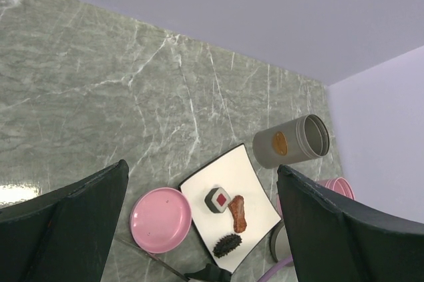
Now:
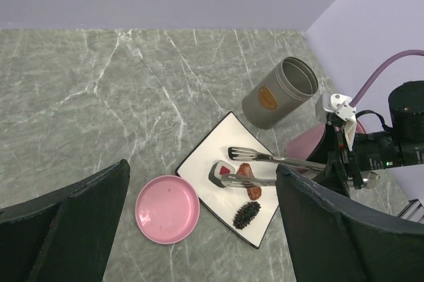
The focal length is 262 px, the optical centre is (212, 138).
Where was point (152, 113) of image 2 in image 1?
[173, 122]
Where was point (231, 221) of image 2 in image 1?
[212, 247]
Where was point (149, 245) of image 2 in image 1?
[134, 247]
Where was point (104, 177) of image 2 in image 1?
on the gripper
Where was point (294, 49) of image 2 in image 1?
[314, 100]
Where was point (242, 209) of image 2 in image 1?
[224, 238]
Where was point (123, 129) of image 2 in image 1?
[144, 128]
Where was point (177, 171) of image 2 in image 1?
[180, 186]
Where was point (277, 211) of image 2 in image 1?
[253, 250]
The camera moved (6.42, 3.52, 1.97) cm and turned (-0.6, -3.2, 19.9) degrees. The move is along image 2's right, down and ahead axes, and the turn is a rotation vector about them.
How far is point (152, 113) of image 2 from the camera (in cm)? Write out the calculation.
Match in image 1: (173, 122)
Lens distortion: small
With the camera's turn undone = (173, 122) rotated by (0.6, 3.2, -19.9) degrees = (184, 131)
Disparity in x = 184 - 152 = 32 px
Pixels from centre = 184 - 212 = -28 px
Depth = (focal length * move right - pixels from centre * move ahead) / disparity = (262 * 6.42 - (-28) * 1.97) / 32 = (1682.04 - (-55.16)) / 32 = 1737.2 / 32 = 54.3 cm
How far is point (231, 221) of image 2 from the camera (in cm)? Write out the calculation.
Match in image 1: (212, 247)
Lens distortion: small
With the camera's turn undone = (212, 247) rotated by (0.6, 3.2, -19.9) degrees = (263, 235)
Disparity in x = 263 - 231 = 32 px
Pixels from centre = 263 - 212 = 51 px
Depth = (focal length * move right - pixels from centre * move ahead) / disparity = (262 * 6.42 - 51 * 1.97) / 32 = (1682.04 - 100.47) / 32 = 1581.57 / 32 = 49.4 cm
